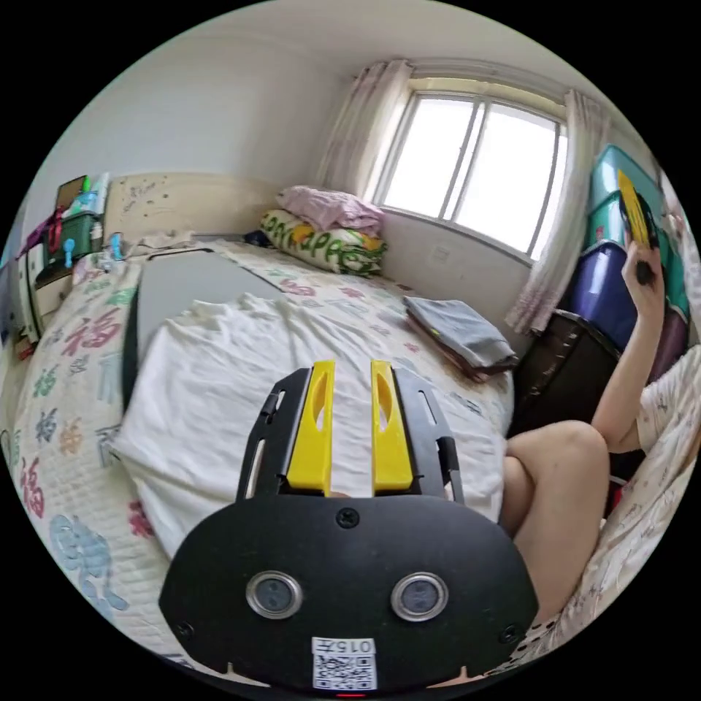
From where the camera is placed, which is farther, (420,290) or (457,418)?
(420,290)

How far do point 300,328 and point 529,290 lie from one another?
1.495m

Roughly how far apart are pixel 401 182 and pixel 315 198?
1.167 meters

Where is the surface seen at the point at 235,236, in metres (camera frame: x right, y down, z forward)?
(-1.362, -1.375, 1.858)

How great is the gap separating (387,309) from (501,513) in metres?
1.001

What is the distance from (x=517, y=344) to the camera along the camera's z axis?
4.273 feet

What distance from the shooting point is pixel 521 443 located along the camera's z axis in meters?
0.423

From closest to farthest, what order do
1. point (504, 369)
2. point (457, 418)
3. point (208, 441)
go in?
point (208, 441) < point (457, 418) < point (504, 369)

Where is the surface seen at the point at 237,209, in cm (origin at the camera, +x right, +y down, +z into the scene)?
(-134.0, -168.5, 174.3)

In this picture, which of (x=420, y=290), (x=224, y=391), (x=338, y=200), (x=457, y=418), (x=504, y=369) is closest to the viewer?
(x=224, y=391)

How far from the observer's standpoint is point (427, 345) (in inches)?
33.10

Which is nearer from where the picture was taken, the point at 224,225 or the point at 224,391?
the point at 224,391

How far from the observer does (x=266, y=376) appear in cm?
40.6

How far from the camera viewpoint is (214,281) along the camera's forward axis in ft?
2.479

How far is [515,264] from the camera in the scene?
3.975 ft

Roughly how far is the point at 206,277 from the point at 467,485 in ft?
3.938

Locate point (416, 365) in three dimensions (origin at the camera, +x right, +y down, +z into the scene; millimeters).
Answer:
(208, 25, 679)

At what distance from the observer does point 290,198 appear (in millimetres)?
1575

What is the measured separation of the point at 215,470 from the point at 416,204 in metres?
2.569

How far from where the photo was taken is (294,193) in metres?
1.536

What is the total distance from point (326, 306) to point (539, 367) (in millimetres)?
1260

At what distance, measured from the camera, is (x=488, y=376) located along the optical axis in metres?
0.749

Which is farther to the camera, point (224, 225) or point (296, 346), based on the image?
point (224, 225)
